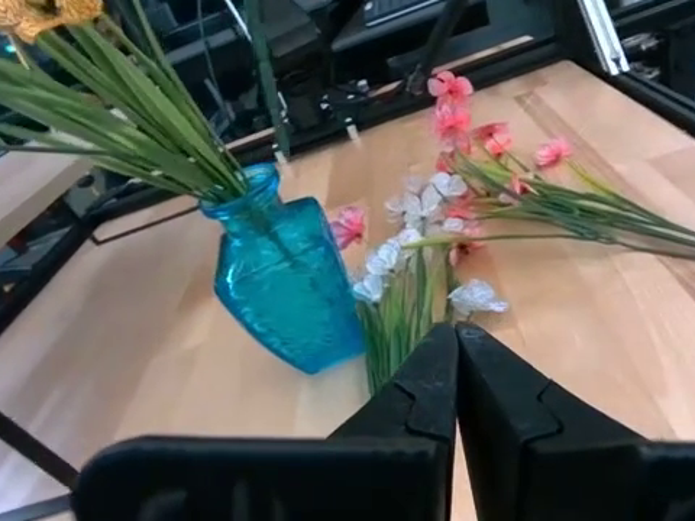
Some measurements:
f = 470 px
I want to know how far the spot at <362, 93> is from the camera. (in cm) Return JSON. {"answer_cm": 68.7}
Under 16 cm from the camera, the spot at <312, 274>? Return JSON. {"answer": false}
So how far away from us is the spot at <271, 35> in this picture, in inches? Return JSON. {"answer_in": 23.0}
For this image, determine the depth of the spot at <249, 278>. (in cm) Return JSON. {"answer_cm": 26.0}
